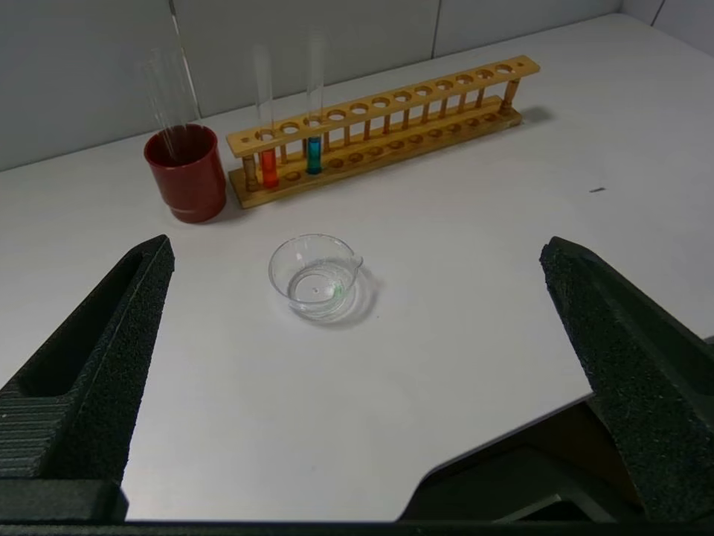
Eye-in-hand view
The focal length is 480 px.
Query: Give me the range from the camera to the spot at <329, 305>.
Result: It's roughly 0.48 m from the lens.
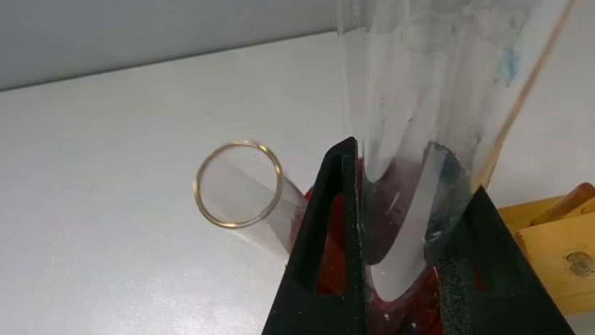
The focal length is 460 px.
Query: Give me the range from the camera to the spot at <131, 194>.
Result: It's roughly 0.30 m from the lens.
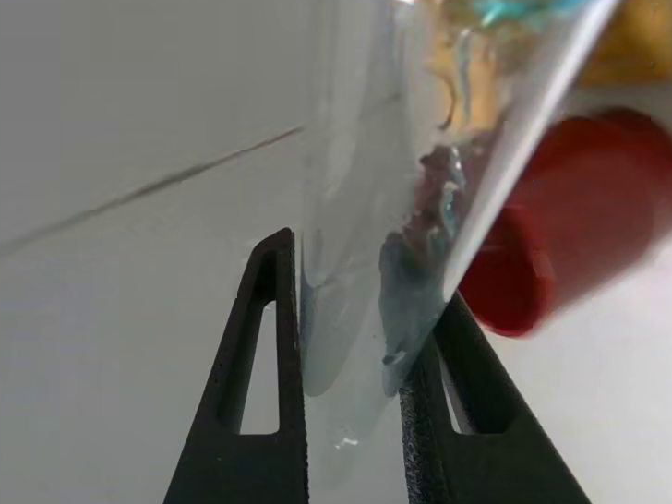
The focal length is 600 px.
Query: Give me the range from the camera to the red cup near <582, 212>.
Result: It's roughly 0.24 m from the lens.
